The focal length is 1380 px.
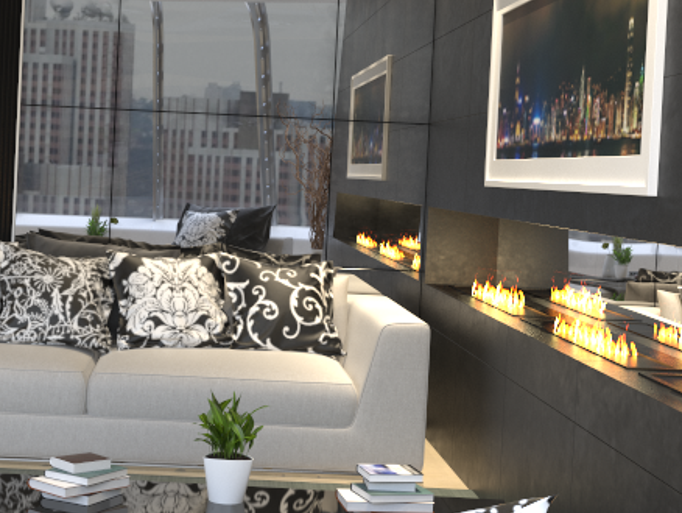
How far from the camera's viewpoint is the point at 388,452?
5985 mm

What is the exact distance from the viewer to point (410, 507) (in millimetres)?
4521

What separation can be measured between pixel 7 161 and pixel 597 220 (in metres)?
3.84

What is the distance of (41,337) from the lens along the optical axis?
6.27 m

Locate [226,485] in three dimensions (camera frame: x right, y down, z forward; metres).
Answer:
(-0.38, 0.76, 4.59)

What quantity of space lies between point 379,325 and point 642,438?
238cm

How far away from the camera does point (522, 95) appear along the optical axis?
206 inches

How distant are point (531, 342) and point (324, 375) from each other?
4.30ft

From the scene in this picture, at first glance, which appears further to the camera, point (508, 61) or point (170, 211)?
point (170, 211)

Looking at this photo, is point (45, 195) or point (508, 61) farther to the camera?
point (45, 195)

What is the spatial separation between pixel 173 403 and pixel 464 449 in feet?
4.19

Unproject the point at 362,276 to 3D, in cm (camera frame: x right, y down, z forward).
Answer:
(11, 11, 734)

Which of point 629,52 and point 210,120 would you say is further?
point 210,120

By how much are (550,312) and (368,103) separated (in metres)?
1.82

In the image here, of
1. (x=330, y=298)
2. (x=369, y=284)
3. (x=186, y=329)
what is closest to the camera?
(x=186, y=329)

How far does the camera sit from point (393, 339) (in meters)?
5.96

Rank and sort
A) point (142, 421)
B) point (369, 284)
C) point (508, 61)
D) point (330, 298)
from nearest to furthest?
point (508, 61) < point (142, 421) < point (330, 298) < point (369, 284)

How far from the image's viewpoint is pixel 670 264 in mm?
4704

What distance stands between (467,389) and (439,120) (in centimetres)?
158

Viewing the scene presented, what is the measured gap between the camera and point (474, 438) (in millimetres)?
5890

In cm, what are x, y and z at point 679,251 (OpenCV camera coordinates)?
(110, -2, 462)

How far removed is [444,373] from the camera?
6.61 meters

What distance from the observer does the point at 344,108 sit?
286 inches
